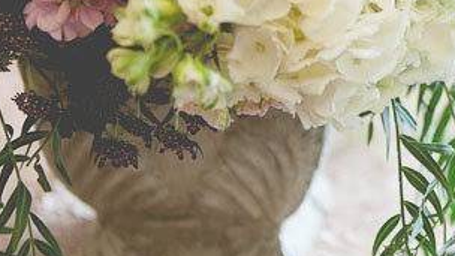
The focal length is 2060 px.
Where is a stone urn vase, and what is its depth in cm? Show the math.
Position in the image: (207, 208)
Endpoints: (96, 226), (324, 187)
Span in pixels = √((324 - 96)² + (226 - 187)²) = 231 px
Physical span ≈ 11.1 cm
Distance = focal length · physical span / span in pixels = 2060 · 11.1 / 231 = 99.0 cm
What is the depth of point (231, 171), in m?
0.97
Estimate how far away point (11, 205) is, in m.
0.90
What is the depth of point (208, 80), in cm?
82.6
